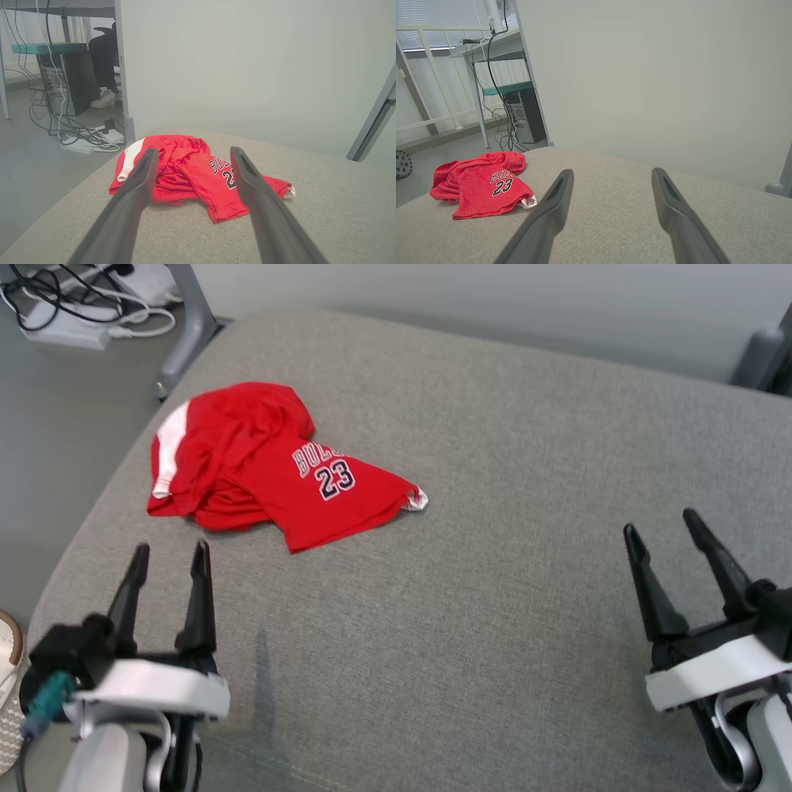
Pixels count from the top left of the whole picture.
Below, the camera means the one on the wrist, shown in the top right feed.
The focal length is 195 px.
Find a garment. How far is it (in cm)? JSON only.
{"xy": [482, 185], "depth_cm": 34.3}
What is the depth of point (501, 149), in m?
1.692
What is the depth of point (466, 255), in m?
0.228
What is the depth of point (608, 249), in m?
0.214
